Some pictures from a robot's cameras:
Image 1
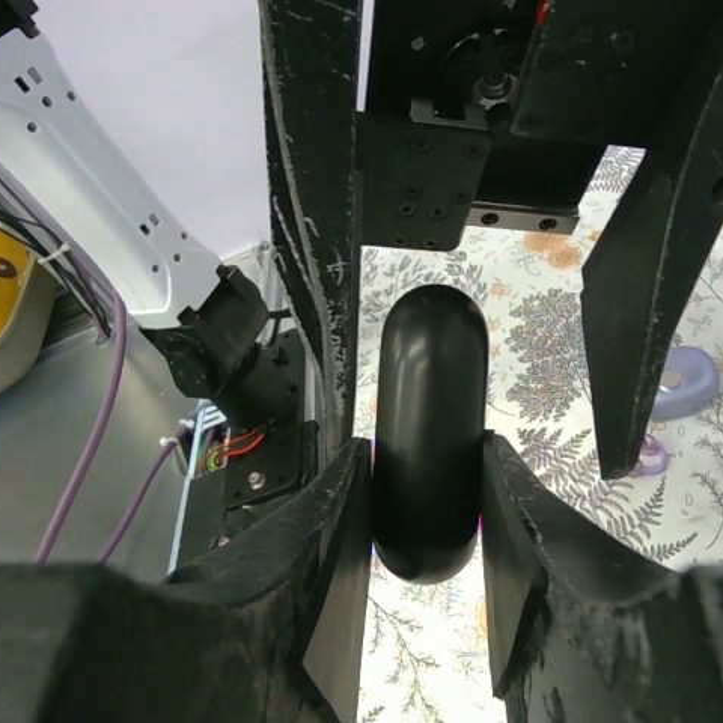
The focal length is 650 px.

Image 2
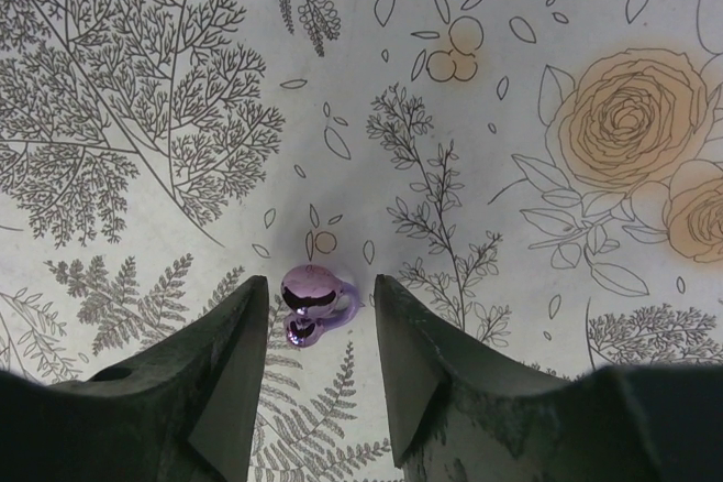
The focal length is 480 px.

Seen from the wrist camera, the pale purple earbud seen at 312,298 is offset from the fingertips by 0.003 metres to the left.
